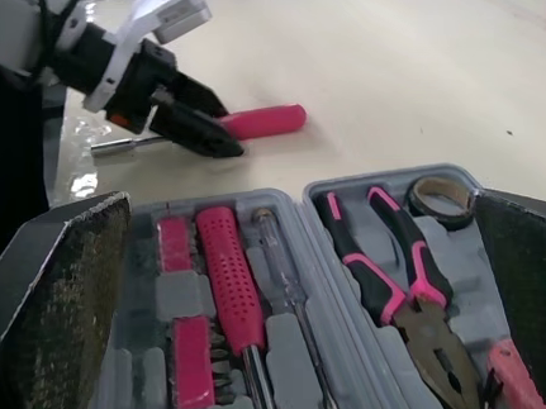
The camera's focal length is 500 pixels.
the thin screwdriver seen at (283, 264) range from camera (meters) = 0.276
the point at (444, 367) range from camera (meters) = 0.233
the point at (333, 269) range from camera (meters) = 0.271
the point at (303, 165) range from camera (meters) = 0.381
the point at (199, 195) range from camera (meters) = 0.349
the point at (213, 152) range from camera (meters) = 0.375
